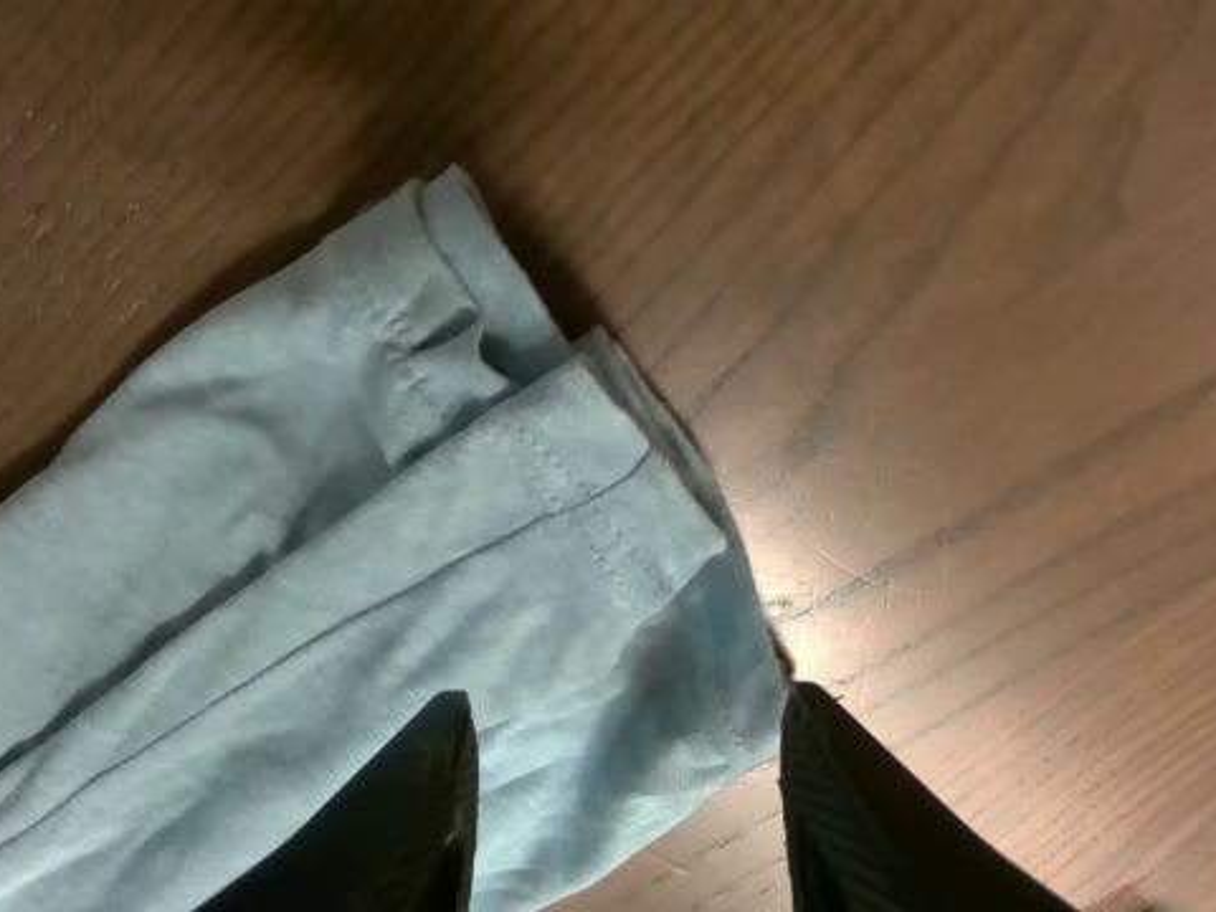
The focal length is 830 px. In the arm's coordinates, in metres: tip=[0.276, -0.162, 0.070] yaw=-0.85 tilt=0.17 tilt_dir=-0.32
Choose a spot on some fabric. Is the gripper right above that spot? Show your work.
Fabric: at (373, 510)
Where the gripper would land: (571, 511)
Error right in the image ≈ -0.038 m
Error up in the image ≈ 0.000 m
Image right, in the arm's axes = (cos(yaw), sin(yaw)) = (cos(-0.85), sin(-0.85)) = (0.660, -0.751)
Image up, in the arm's axes = (-sin(yaw), cos(yaw)) = (0.751, 0.660)
Move = error right · image right + error up · image up = -0.038 · (0.660, -0.751) + 0.000 · (0.751, 0.660) = (-0.025, 0.029) m
New position = tip + move = (0.276, -0.162) + (-0.025, 0.029) = (0.251, -0.133) m
Distance to move = √((-0.025)² + 0.029²) = 0.038 m
Lined up (within 0.02 m)? 0.038 ≥ 0.02, so no
